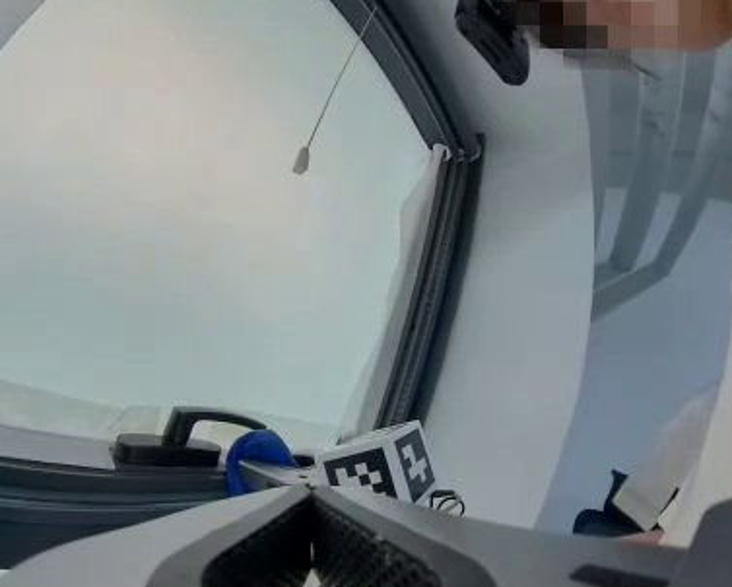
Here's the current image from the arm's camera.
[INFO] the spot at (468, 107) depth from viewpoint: 27.4 inches
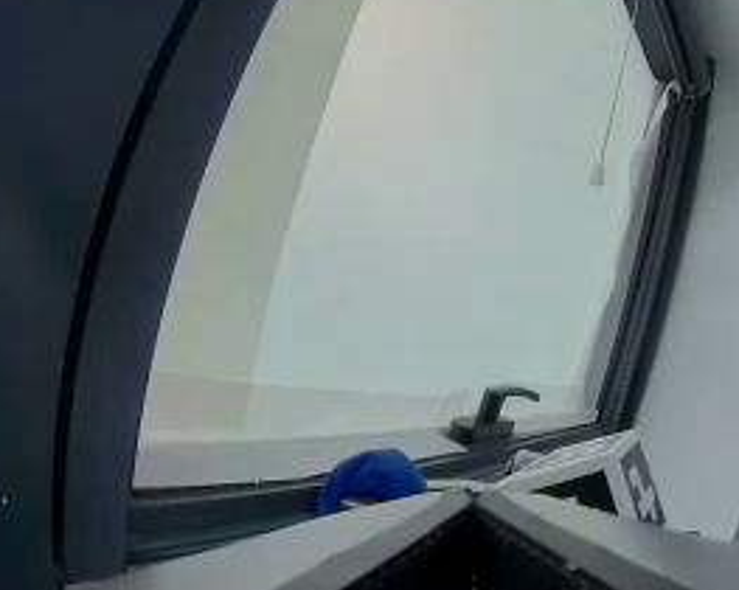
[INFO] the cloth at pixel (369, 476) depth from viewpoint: 10.7 inches
